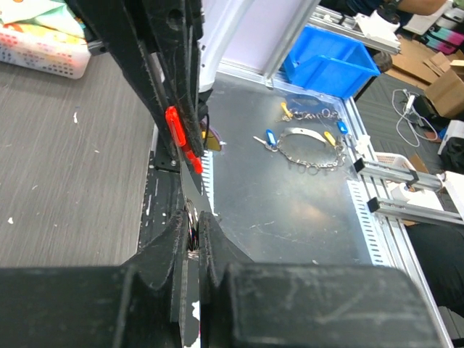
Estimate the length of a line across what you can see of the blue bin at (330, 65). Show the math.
Physical size ≈ 18.3 cm
Opposite edges: (324, 92), (341, 35)
Size in the image = sqrt((341 - 324)^2 + (92 - 35)^2) = 59 px
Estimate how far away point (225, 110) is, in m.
0.75
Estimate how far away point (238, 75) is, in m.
0.85
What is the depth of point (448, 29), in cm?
380.6
